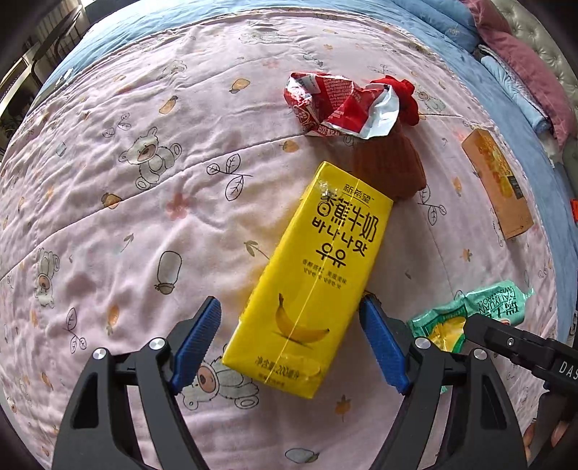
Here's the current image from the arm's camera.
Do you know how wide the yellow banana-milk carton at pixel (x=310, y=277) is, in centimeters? Roughly 4.8 cm.
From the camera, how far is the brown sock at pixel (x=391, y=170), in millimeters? Roughly 132 mm.
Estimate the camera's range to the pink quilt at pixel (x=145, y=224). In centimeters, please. Roughly 13.3 cm.
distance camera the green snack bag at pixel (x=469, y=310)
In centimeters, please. Roughly 12.1 cm.
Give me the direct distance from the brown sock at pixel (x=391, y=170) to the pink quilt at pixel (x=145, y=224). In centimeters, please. Roughly 17.3 cm.
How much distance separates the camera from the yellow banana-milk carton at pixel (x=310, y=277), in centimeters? Roughly 10.2 cm.
